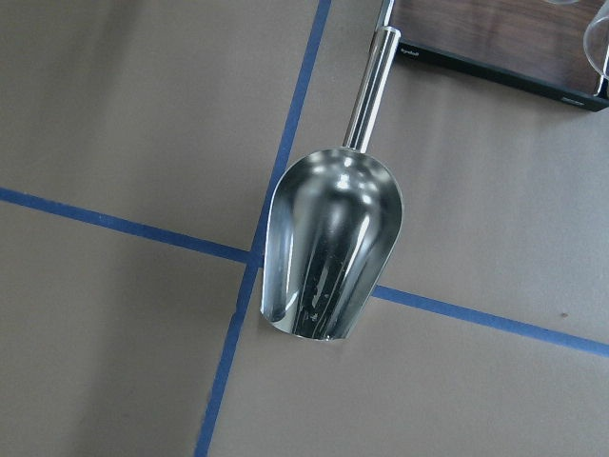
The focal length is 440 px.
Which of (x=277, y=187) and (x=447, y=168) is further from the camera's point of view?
(x=447, y=168)

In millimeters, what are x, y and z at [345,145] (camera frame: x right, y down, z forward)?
(30, -60, 325)

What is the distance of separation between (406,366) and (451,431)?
0.200ft

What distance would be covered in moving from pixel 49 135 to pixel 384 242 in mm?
278

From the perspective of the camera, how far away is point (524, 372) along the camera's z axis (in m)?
0.35

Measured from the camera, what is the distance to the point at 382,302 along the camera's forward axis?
353 millimetres

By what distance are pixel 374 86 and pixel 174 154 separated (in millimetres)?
166

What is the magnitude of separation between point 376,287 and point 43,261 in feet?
0.86

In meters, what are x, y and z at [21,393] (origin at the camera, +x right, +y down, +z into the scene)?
(-0.213, 0.125, 0.328)

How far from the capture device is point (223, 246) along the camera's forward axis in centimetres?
35.0

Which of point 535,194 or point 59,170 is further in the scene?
point 535,194

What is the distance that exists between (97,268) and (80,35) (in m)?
0.19

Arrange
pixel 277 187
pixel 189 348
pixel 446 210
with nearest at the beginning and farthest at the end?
pixel 277 187, pixel 189 348, pixel 446 210

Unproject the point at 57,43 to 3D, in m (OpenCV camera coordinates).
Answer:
(-0.205, -0.152, 0.362)

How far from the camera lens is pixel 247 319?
345 mm

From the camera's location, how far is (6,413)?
32.5cm

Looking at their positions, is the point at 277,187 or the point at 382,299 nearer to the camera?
the point at 277,187

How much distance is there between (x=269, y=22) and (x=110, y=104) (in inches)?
5.88

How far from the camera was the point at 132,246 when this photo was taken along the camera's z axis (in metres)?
0.35

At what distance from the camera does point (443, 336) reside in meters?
0.35

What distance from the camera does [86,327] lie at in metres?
0.34

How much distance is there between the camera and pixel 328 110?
0.37 m

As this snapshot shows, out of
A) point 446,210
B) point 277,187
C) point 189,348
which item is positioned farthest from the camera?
point 446,210
